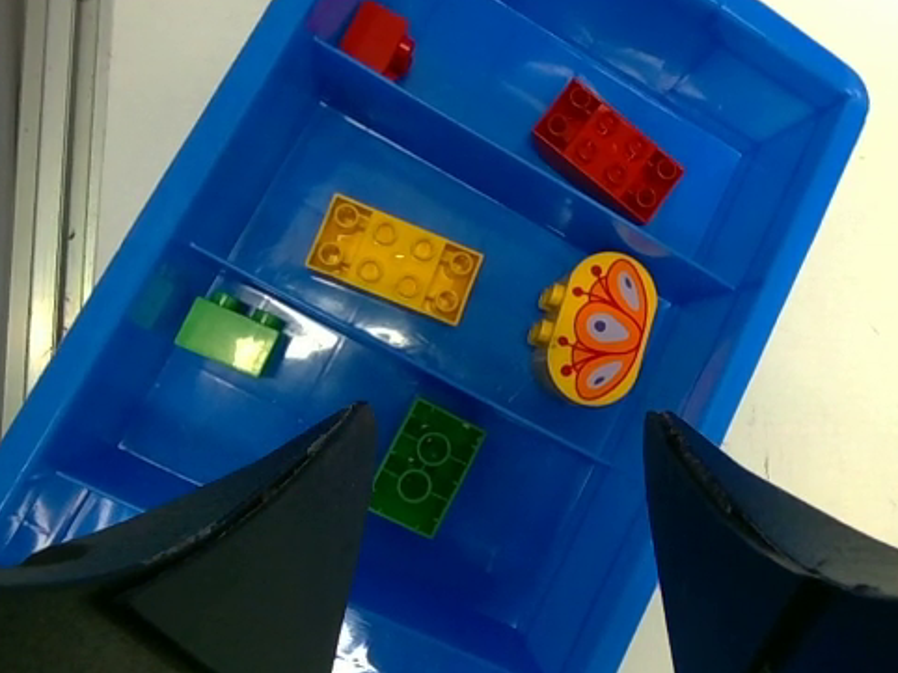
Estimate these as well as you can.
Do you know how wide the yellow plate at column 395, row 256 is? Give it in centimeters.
3.2 centimeters
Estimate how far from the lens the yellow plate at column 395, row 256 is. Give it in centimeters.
28.9 centimeters
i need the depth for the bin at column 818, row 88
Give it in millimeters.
279 millimeters
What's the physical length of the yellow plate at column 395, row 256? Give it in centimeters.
6.5 centimeters
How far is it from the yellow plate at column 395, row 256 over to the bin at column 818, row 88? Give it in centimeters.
17.7 centimeters
